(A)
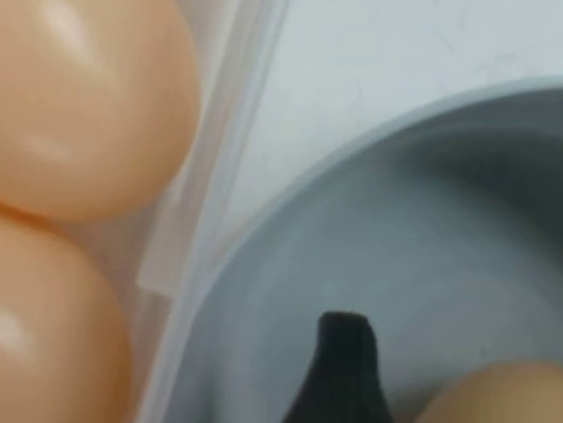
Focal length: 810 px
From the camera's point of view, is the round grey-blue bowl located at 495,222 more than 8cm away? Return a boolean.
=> True
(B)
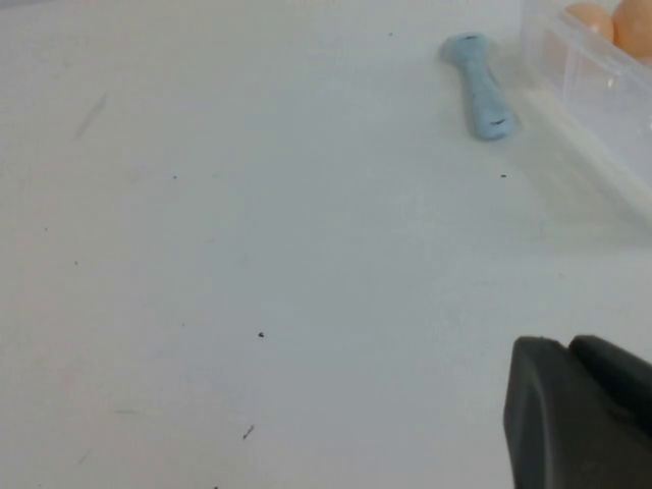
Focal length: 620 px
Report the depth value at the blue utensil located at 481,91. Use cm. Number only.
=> 42.3
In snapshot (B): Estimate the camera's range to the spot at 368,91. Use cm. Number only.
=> 46.3
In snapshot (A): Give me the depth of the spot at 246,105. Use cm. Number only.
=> 16.9
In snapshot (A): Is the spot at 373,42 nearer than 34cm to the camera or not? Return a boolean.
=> True
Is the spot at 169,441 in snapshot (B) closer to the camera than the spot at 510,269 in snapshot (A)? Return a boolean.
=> False
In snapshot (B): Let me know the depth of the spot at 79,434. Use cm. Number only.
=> 26.8
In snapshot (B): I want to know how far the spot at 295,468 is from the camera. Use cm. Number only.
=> 24.2
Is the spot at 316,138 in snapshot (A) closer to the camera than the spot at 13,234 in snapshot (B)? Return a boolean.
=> True
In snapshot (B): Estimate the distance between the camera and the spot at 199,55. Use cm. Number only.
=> 55.2
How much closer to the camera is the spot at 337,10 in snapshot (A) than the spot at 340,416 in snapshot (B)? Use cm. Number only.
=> 9.0
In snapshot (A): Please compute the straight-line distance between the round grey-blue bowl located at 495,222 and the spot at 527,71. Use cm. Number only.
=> 3.2
